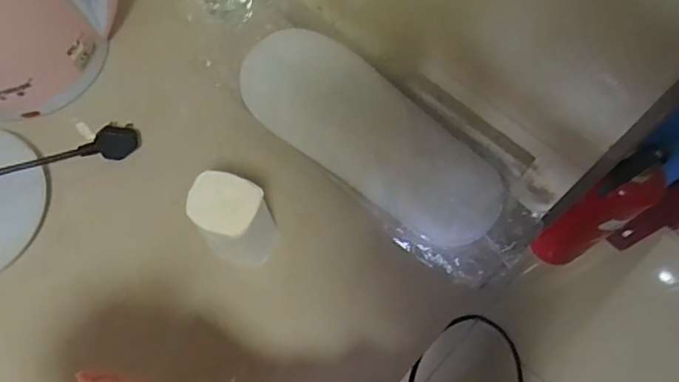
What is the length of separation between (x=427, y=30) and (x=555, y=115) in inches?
5.28

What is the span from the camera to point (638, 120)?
0.332 metres

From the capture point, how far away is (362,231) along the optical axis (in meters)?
0.445

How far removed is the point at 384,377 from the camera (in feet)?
1.345

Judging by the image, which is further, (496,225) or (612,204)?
(612,204)

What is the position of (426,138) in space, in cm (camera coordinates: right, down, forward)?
(7.7, -4.6, 44.9)

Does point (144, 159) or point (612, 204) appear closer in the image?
point (144, 159)

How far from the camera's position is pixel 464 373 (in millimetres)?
1151

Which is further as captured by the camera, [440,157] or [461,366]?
[461,366]

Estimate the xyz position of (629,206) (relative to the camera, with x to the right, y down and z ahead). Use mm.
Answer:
(562, 31, 985)

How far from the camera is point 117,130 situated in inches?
18.58

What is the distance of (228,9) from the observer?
555 mm

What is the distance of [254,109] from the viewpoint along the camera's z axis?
49.1cm

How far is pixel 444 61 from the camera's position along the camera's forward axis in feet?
1.473

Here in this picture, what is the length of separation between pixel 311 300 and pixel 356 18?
270 mm

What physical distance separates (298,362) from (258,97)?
0.247 metres

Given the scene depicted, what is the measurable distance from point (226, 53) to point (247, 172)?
0.139 meters

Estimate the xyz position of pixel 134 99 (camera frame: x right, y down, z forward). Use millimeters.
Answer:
(-209, -93, 519)

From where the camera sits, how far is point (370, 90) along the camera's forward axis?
0.467m

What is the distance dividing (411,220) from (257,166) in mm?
154

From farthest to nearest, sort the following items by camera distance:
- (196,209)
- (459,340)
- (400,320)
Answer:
(459,340) > (400,320) > (196,209)

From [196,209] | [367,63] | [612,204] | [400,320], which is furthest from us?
[612,204]

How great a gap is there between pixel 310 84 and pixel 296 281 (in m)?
0.183
